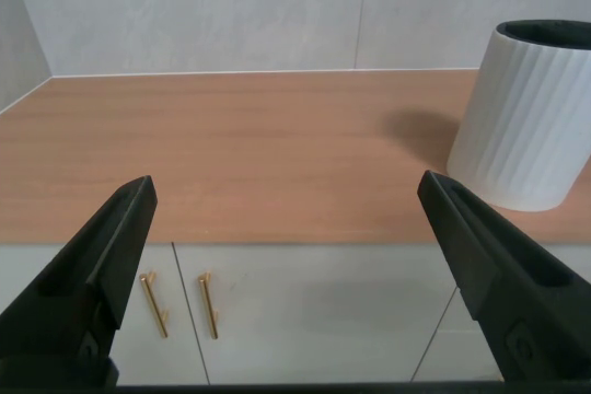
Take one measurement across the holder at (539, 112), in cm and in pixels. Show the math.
Physical size ≈ 23.4 cm
Endpoints: (506, 208), (571, 21)
Apparent size = √((571 − 506)² + (208 − 21)²) = 198 px
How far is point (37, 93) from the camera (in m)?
0.812
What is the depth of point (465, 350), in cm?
63.8
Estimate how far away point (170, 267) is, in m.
0.485
